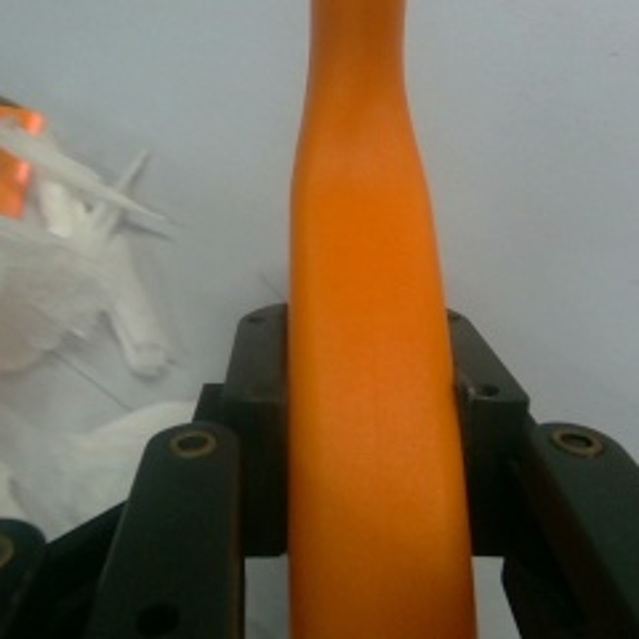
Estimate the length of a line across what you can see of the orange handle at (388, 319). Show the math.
True size ≈ 2.2 cm
Edges: (291, 323), (445, 317)
Apparent size = √((445 − 291)² + (323 − 317)²) = 154 px
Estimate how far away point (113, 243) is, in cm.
17.9
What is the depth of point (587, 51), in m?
0.210
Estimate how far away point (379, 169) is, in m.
0.093
